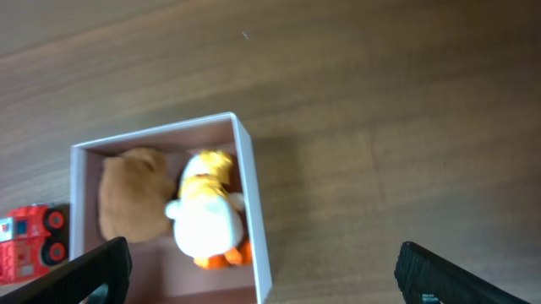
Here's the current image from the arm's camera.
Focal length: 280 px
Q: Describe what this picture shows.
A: A view from above shows an open box with soft toys in it, a red toy vehicle to its left, and two dark gripper fingers at the bottom edge.
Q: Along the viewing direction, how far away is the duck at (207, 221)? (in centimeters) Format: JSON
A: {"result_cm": 29.1}
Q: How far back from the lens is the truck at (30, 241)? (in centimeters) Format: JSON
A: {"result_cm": 33.6}
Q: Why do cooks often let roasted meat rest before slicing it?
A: Resting helps the meat hold on to its juices when it is cut.
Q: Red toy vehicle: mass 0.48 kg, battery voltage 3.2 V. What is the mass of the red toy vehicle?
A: The red toy vehicle has a mass of 0.48 kg.
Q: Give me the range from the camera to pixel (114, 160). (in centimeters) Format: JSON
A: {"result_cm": 30.3}
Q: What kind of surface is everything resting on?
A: It is a brown surface with a wood-grain look.
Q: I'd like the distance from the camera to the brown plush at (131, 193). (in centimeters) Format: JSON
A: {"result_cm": 28.8}
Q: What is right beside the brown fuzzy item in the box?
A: A white plush toy with yellow and orange parts is next to it.
